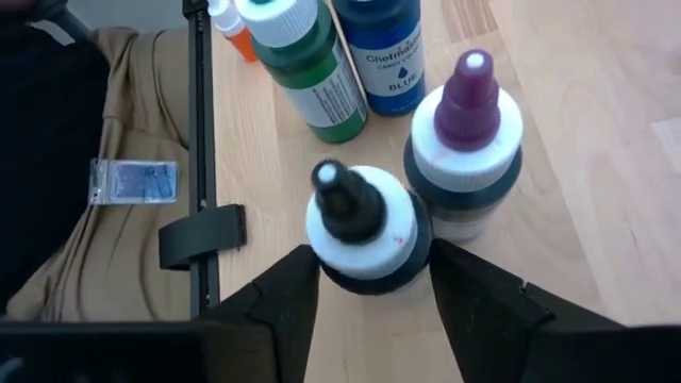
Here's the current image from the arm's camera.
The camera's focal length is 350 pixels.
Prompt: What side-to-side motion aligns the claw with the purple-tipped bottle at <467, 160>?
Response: right 21 mm

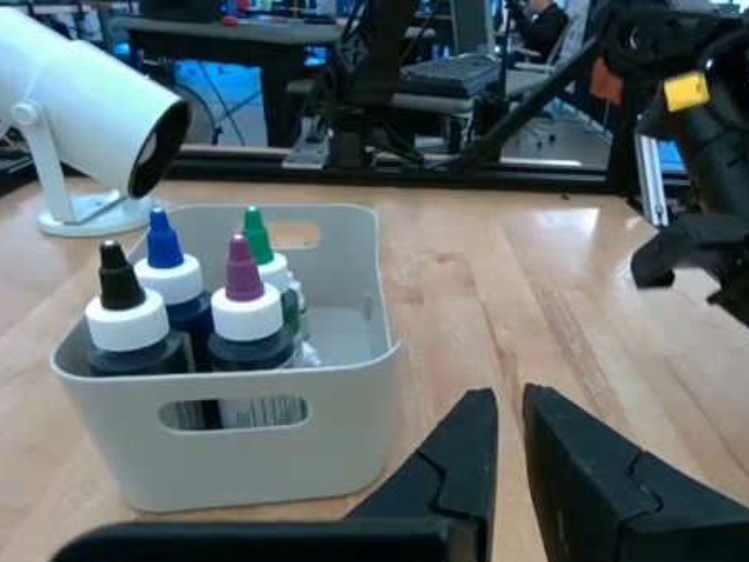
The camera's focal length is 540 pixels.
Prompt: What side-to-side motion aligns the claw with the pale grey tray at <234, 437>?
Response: left 106 mm

